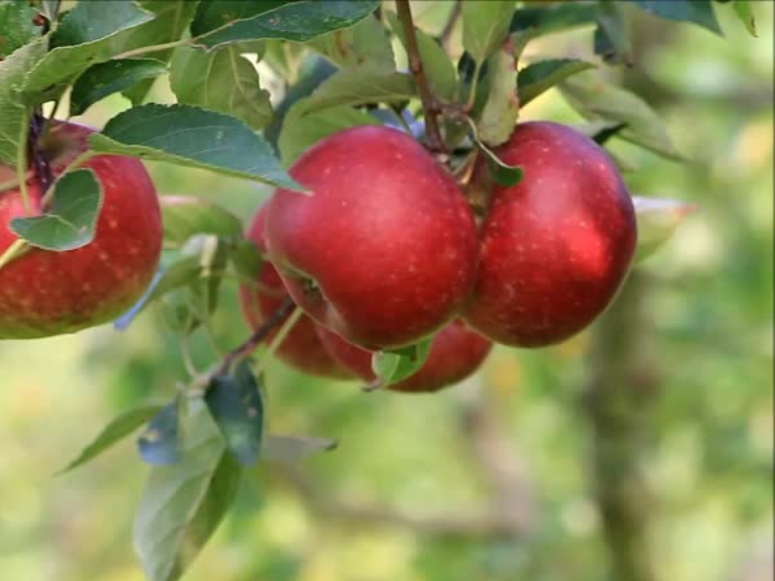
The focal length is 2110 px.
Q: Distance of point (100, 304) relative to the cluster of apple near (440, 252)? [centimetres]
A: 11.4 centimetres
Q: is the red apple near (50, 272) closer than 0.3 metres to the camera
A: No
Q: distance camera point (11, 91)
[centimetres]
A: 63.3 centimetres
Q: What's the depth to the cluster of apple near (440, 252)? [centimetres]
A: 70.0 centimetres
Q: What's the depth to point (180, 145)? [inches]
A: 24.7 inches
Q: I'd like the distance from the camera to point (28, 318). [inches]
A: 27.3 inches
